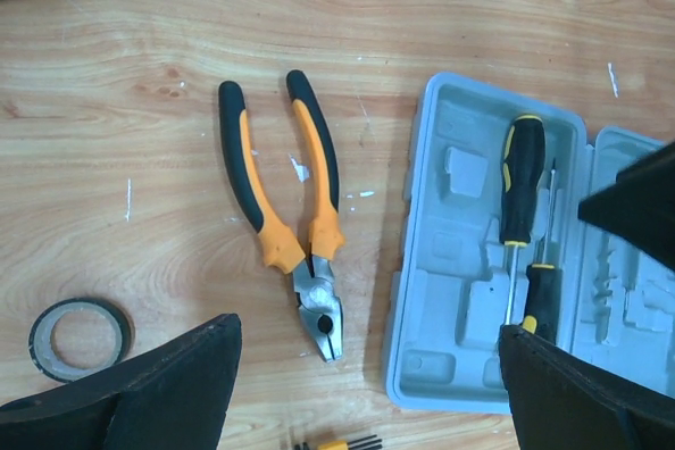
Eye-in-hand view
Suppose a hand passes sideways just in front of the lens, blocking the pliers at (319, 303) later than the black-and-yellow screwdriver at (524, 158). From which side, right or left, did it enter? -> Right
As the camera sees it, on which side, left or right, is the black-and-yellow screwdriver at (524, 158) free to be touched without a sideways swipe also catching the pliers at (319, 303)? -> Right
